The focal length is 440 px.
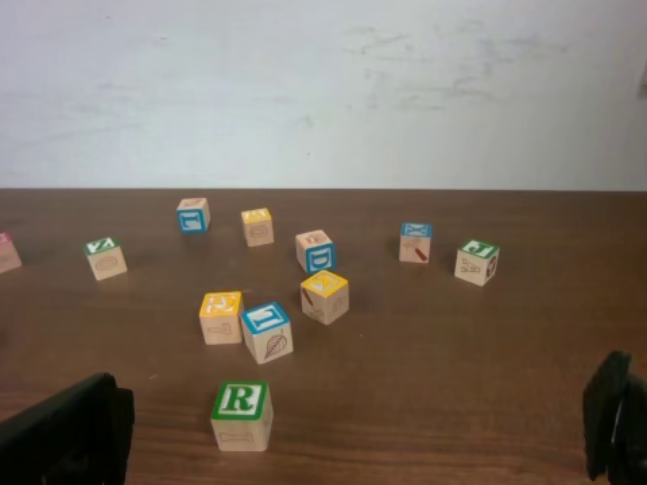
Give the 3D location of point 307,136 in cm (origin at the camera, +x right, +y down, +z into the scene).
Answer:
(-2.0, -14.5, 60.1)

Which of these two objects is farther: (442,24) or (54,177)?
(54,177)

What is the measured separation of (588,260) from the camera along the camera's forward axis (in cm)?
44.3

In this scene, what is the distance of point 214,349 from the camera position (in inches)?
13.96

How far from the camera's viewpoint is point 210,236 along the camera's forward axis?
52.1 centimetres

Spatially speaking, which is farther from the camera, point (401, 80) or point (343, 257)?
point (401, 80)

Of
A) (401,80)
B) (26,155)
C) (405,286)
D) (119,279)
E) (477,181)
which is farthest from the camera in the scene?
(26,155)

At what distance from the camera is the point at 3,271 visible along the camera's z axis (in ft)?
1.551

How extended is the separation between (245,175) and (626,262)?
48.4 cm

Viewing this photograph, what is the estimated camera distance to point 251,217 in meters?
0.488

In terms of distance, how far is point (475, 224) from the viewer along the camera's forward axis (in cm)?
52.1

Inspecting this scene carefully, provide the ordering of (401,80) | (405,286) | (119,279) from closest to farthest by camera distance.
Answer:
(405,286) < (119,279) < (401,80)

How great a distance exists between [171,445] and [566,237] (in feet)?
1.468

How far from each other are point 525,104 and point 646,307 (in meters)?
0.297

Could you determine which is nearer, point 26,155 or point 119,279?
point 119,279

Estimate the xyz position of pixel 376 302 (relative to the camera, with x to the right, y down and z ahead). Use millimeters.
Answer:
(49, 54, 397)

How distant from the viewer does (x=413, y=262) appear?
0.453 m

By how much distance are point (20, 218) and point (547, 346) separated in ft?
2.102

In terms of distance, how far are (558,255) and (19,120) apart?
72.7 centimetres

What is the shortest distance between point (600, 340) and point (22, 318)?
498 millimetres

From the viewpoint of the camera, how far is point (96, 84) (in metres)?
0.591

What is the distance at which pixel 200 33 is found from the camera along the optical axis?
547 millimetres

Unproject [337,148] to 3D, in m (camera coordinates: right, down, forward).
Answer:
(0.020, -0.130, 0.606)
